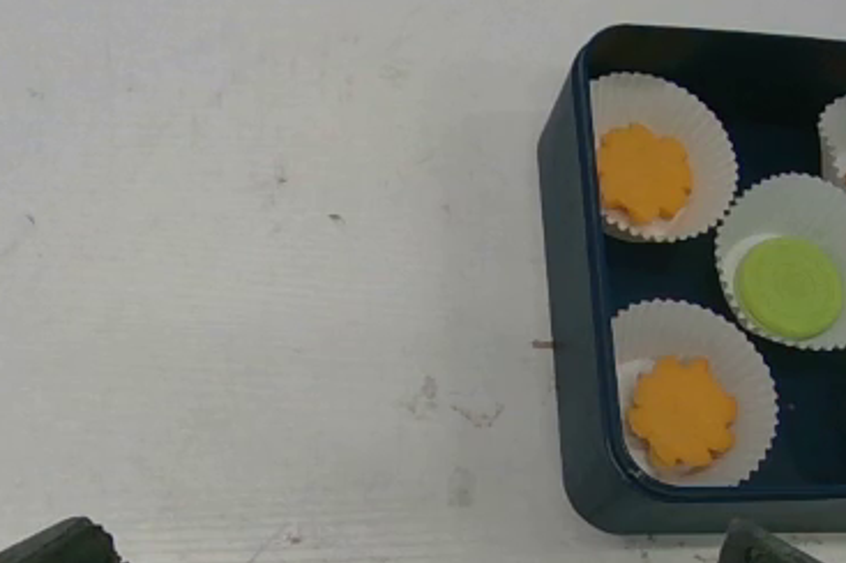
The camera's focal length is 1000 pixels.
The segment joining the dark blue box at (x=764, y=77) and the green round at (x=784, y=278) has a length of 83 mm.
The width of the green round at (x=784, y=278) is 45 mm.
